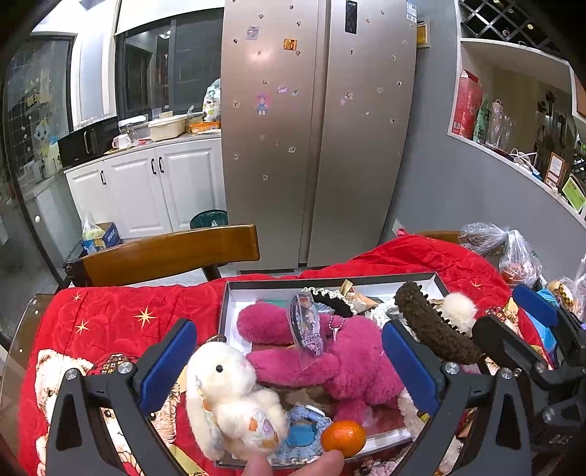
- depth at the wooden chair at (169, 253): 41.9 centimeters
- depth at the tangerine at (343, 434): 13.1 centimeters
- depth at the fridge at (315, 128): 88.3 centimeters
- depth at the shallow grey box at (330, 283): 28.7 centimeters
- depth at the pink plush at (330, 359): 17.5 centimeters
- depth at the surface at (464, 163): 66.6 centimeters
